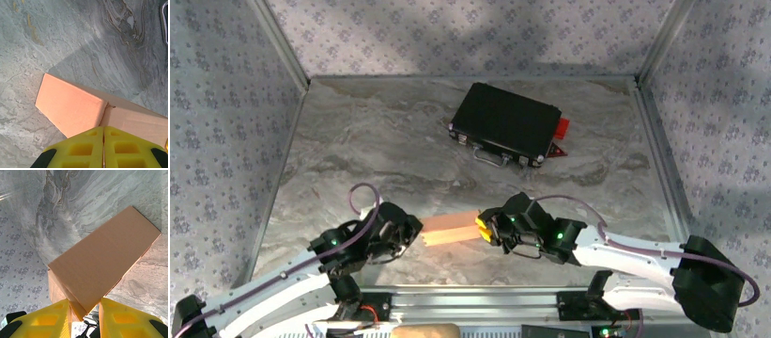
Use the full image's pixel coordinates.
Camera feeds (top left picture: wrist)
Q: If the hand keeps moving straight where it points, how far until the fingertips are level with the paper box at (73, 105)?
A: It's 1.0 inches.
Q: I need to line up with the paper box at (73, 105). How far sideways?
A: That's 0.9 inches to the left.
